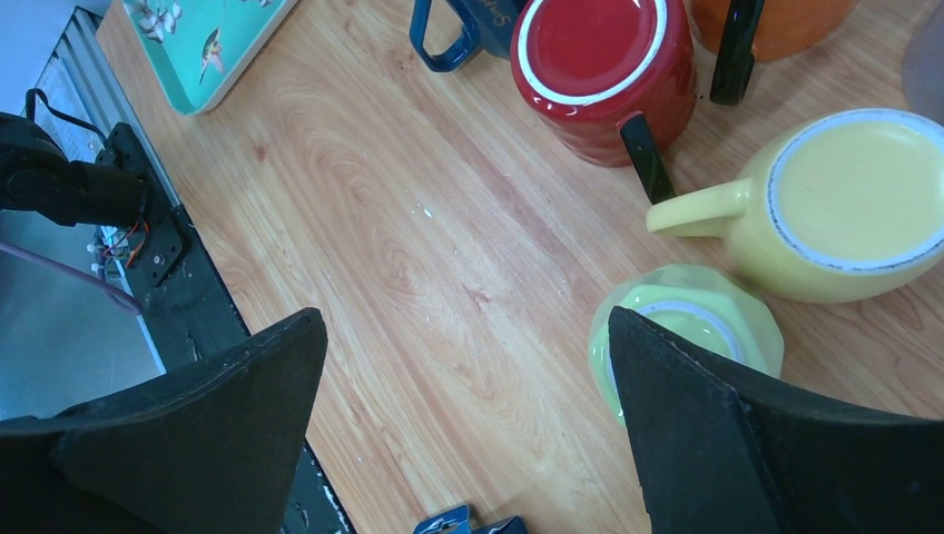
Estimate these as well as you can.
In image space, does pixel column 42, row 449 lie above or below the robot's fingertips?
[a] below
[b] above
a

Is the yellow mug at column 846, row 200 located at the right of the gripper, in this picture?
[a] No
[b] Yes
b

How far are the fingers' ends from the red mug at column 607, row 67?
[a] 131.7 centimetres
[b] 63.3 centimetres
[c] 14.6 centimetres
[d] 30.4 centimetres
c

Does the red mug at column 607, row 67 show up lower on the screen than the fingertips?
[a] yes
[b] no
b

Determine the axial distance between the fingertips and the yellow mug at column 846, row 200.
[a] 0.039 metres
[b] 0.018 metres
a

